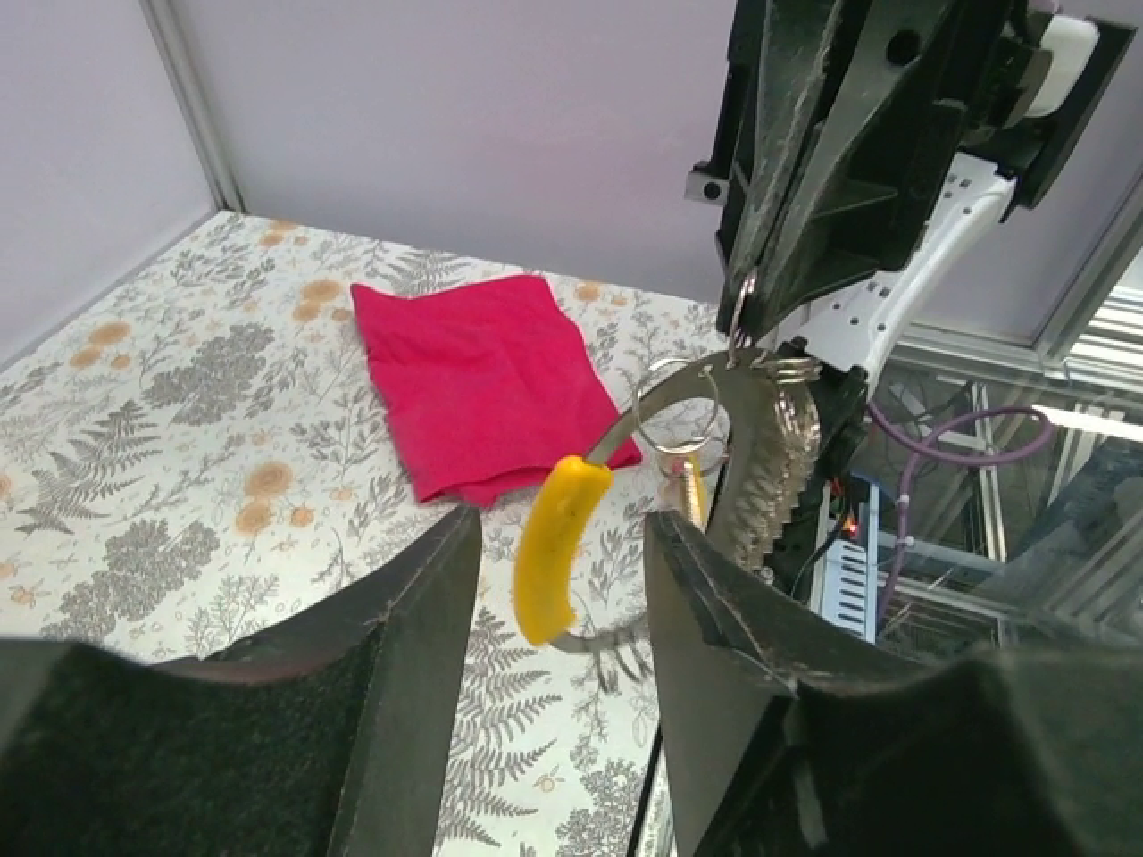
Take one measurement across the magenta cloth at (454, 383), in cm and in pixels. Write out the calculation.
True span: about 20.4 cm
Opposite edges: (386, 407), (581, 339)
Span in pixels = sqrt((581 - 386)^2 + (407 - 339)^2) = 207 px
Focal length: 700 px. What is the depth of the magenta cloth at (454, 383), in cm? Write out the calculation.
Distance from the camera = focal length * true span / span in pixels = 700 * 20.4 / 207 = 69.0 cm
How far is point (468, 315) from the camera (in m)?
0.722
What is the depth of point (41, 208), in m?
0.713
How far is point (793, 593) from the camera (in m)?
0.521
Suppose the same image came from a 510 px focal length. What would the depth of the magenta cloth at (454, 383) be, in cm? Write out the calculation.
Distance from the camera = focal length * true span / span in pixels = 510 * 20.4 / 207 = 50.3 cm
